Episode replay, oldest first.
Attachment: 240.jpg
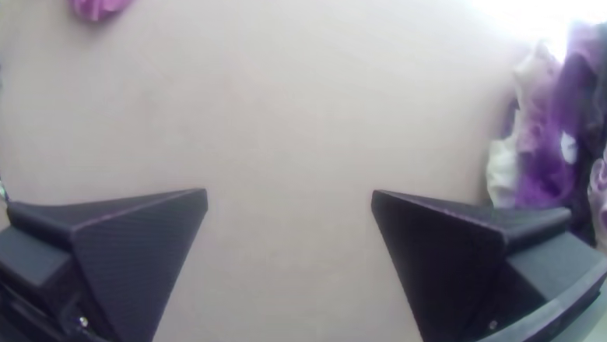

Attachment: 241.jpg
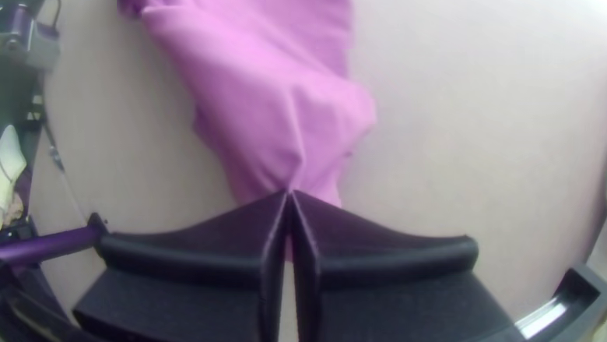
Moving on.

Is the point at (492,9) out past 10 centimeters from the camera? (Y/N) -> Y.
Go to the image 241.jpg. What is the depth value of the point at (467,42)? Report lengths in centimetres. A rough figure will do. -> 15 centimeters.
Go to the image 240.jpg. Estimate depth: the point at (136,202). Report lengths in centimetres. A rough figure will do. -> 7 centimeters.
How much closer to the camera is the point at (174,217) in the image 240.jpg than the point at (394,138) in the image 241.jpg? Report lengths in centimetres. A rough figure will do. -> 9 centimeters.
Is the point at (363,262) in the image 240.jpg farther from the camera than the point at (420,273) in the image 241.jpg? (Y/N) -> Y.
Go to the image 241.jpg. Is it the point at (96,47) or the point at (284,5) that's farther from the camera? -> The point at (96,47).
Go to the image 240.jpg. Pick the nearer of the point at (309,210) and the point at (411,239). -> The point at (411,239).
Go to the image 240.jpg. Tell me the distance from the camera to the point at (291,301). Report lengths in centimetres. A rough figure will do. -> 25 centimeters.
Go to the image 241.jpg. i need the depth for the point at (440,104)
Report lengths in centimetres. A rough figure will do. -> 16 centimeters.
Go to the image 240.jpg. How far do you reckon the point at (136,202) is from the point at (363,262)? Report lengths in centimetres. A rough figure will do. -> 23 centimeters.
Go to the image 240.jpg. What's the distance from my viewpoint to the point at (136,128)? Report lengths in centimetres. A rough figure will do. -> 23 centimeters.
